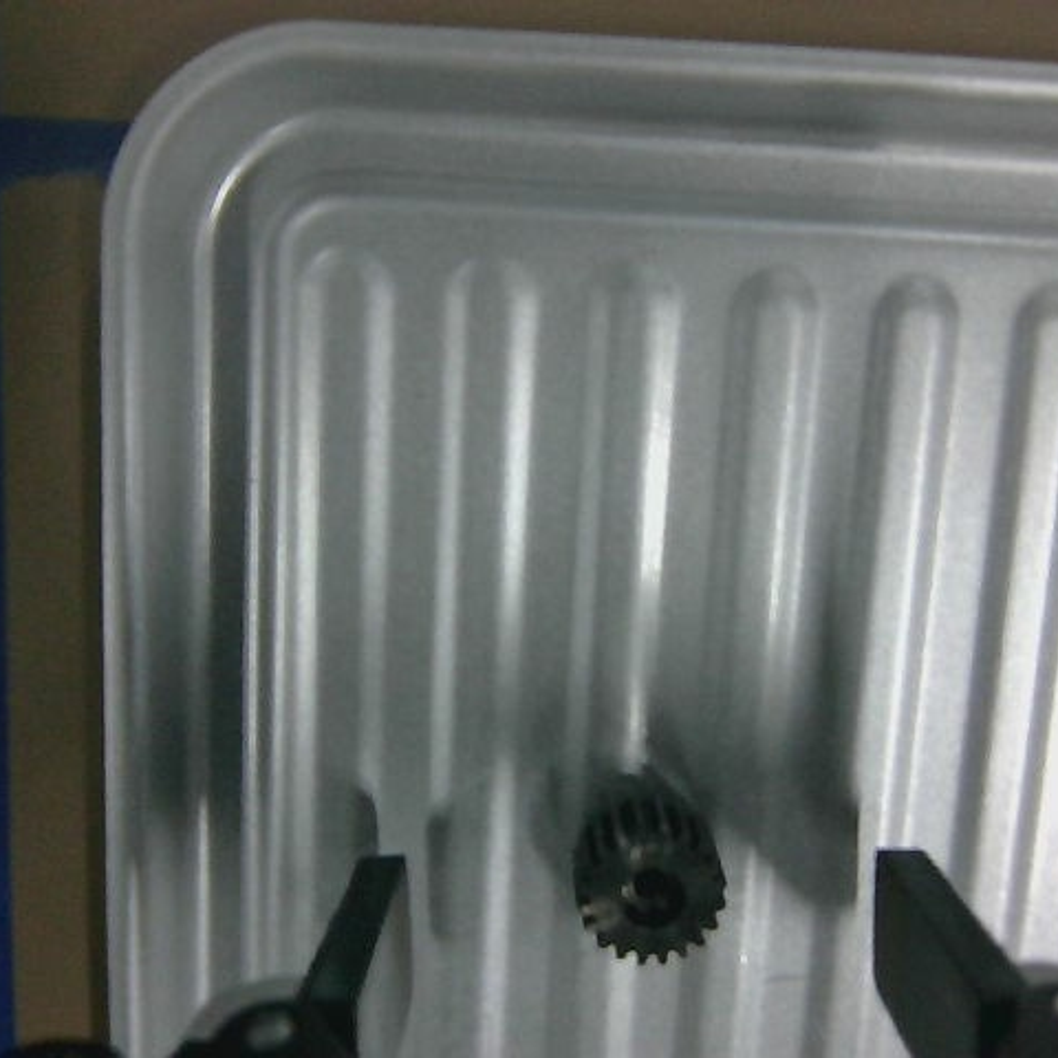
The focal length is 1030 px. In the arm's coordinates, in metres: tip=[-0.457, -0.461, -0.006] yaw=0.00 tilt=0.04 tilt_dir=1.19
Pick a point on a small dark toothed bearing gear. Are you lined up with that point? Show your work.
Small dark toothed bearing gear: at (649, 876)
Spot straight below the gripper: (637, 898)
Offset right in the image ≈ 0.001 m
Offset up in the image ≈ 0.008 m
Image right, in the arm's axes = (cos(yaw), sin(yaw)) = (cos(0.00), sin(0.00)) = (1.000, 0.000)
Image up, in the arm's axes = (-sin(yaw), cos(yaw)) = (0.000, 1.000)
Move = offset right · image right + offset up · image up = 0.001 · (1.000, 0.000) + 0.008 · (0.000, 1.000) = (0.001, 0.008) m
Target = tip + move = (-0.457, -0.461) + (0.001, 0.008) = (-0.456, -0.453) m
Distance to move = √(0.001² + 0.008²) = 0.008 m
Lined up (within 0.02 m)? 0.008 < 0.02, so yes
